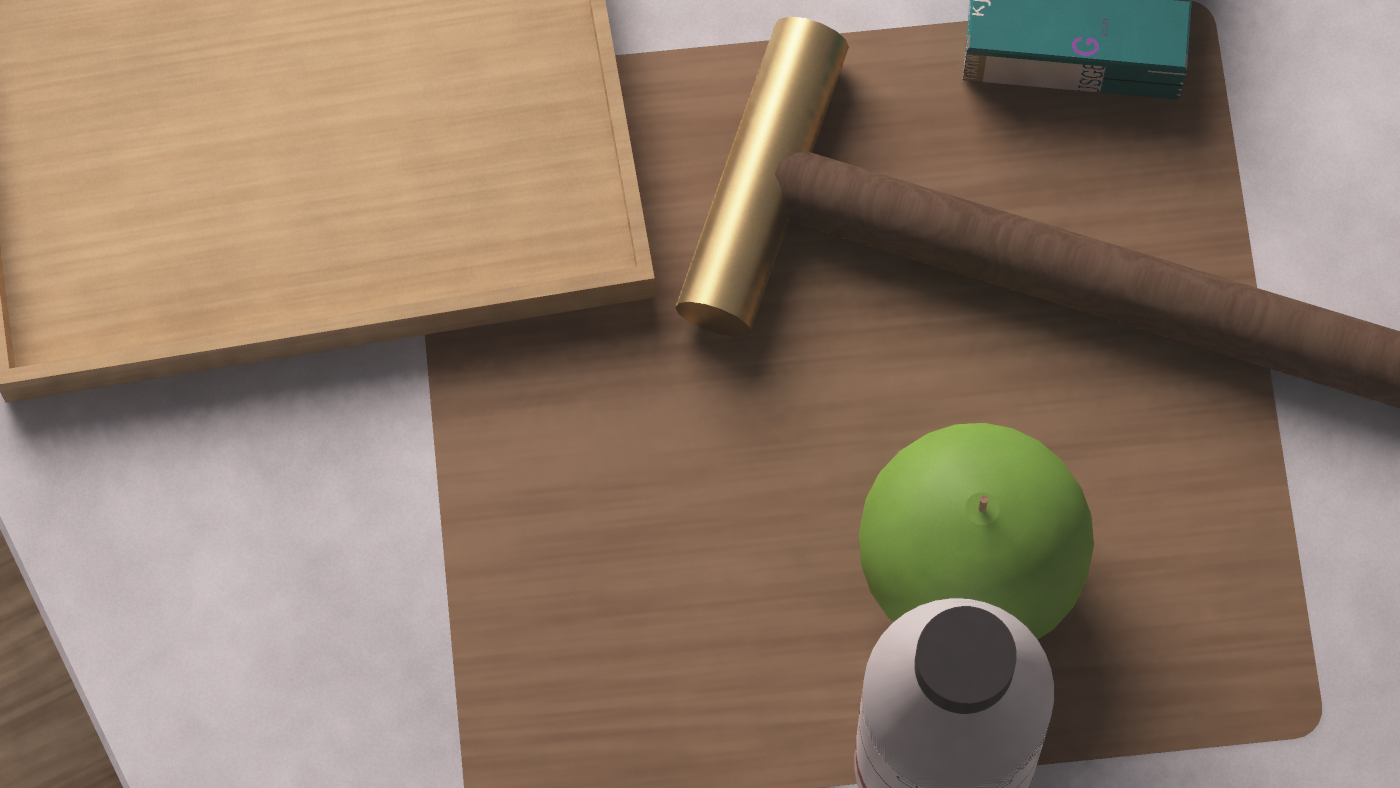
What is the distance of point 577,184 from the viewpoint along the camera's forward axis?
141.8 cm

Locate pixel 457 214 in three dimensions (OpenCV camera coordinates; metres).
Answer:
(-0.084, -0.062, 1.415)

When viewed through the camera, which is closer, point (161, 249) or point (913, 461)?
point (913, 461)

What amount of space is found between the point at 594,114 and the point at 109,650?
0.25m

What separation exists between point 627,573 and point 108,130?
0.24 meters

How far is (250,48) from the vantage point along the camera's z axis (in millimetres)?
1435

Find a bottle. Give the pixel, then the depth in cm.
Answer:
[953, 700], 121.7 cm

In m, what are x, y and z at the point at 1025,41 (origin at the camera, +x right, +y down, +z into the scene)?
(0.112, -0.121, 1.407)

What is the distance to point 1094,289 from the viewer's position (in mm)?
1383

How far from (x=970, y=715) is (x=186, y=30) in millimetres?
400

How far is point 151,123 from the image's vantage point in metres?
1.43

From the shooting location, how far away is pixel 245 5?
144.0 cm

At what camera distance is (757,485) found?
54.58 inches

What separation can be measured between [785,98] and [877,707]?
0.25 meters

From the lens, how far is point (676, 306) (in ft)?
4.56

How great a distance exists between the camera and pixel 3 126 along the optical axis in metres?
1.43
